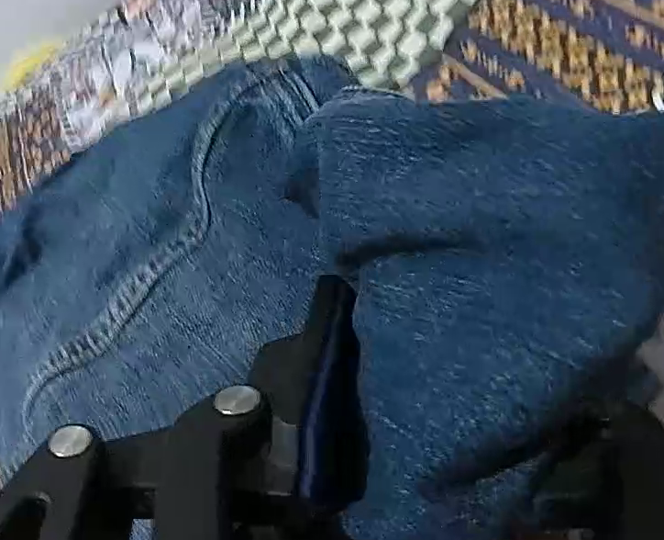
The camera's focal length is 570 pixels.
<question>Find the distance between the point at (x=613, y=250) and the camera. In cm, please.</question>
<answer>The camera is 7 cm from the point at (x=613, y=250).</answer>
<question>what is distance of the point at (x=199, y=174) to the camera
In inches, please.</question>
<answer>The point at (x=199, y=174) sits about 6 in away.</answer>
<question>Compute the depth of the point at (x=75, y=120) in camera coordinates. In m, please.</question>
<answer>Depth: 0.55 m.</answer>
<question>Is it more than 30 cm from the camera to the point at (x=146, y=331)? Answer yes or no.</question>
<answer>No.</answer>
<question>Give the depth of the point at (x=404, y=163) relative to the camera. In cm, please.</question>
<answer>About 8 cm.</answer>
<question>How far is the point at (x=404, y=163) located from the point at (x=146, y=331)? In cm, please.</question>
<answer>Roughly 11 cm in a straight line.</answer>
